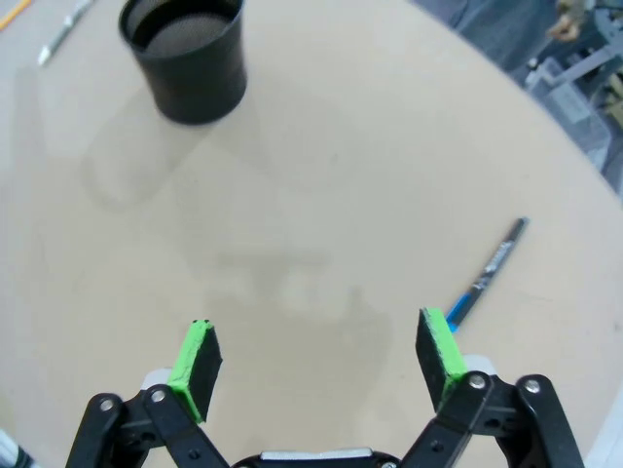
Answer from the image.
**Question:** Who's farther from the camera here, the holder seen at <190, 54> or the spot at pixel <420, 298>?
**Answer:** the spot at pixel <420, 298>

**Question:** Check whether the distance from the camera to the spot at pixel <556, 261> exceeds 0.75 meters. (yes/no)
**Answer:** no

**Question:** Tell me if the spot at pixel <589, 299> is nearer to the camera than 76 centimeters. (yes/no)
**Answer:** yes

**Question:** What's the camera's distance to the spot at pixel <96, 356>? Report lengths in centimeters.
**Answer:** approximately 23.6 centimeters

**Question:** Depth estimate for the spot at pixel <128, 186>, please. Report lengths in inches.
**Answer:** approximately 10.0 inches

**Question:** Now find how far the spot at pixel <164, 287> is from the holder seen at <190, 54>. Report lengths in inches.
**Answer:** approximately 6.6 inches

